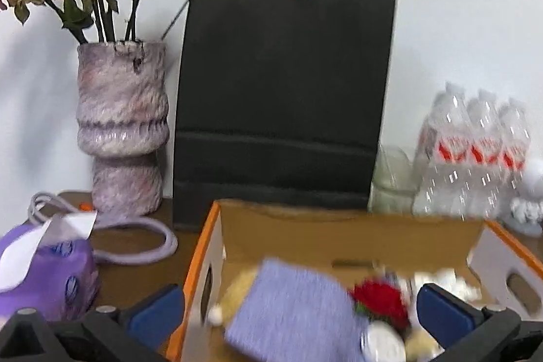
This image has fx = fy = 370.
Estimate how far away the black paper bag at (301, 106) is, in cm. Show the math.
True size ≈ 25.2 cm
Endpoints: (177, 96), (383, 114)
Apparent size = √((383 - 177)² + (114 - 96)²) = 207 px
Distance = focal length · true size / apparent size = 370 · 25.2 / 207 = 45.0 cm
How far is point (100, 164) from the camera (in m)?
0.45
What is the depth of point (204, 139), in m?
0.44
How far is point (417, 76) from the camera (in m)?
0.54
